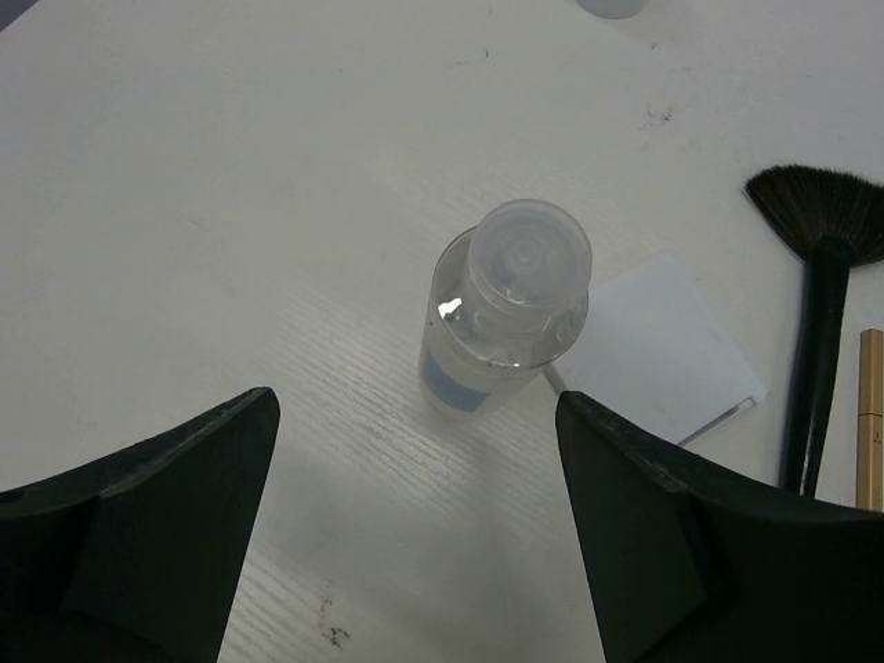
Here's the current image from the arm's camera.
claw tip to the tan pencil near x=870, y=459 distance - 20.4 centimetres.
the black fan brush near x=826, y=213 distance from lens - 24.8 centimetres.
the black fan brush near x=826, y=213 side relative to gripper (left/right) - Right.
end effector lateral offset to the small bottle near x=511, y=282 - Right 2.2 centimetres.
